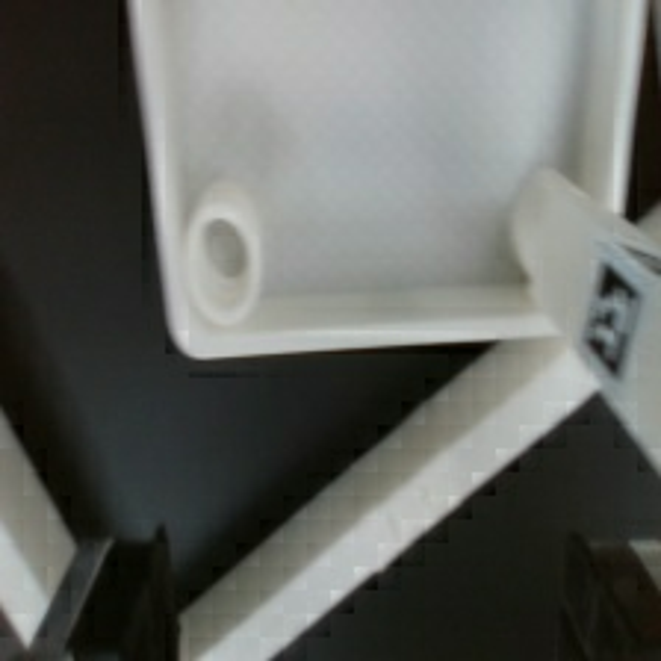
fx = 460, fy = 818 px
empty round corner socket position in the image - column 222, row 261
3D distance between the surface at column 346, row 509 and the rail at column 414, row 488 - 0.039 metres
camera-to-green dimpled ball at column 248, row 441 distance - not found
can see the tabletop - yes
